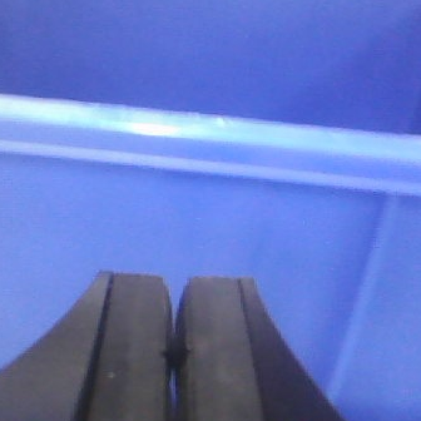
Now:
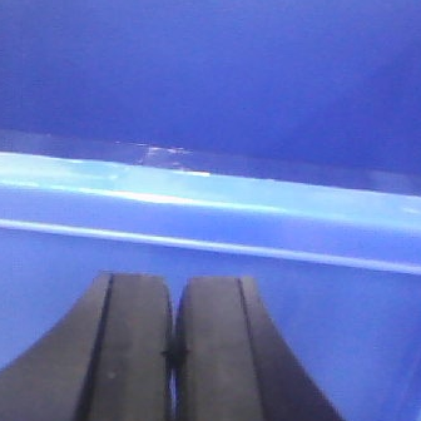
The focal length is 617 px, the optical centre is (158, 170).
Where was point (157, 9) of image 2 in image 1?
[152, 2]
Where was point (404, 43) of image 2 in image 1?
[371, 32]
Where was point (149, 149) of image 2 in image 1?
hidden
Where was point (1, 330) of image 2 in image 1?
[37, 244]
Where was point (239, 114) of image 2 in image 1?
[226, 98]
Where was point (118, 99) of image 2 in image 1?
[116, 84]
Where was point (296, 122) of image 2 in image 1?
[276, 104]
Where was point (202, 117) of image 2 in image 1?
[192, 100]
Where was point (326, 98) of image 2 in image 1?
[303, 82]
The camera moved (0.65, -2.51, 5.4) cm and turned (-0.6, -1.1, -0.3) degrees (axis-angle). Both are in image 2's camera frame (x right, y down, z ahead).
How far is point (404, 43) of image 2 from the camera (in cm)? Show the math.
In image 1: (371, 32)
Lens distortion: small
With the camera's turn undone = (371, 32) rotated by (0.6, 1.1, 0.3) degrees = (386, 25)
Shift in x = 386 - 404 = -18 px
Pixels from centre = 386 - 158 = 228 px
Depth = (focal length * move right - pixels from centre * move ahead) / shift = (617 * 0.65 - 228 * 5.4) / (-18) = (401.05 - 1231.2) / (-18) = -830.15 / (-18) = 46.1 cm
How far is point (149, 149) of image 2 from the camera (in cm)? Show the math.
In image 1: hidden, so can't triangulate
Depth: about 51.7 cm
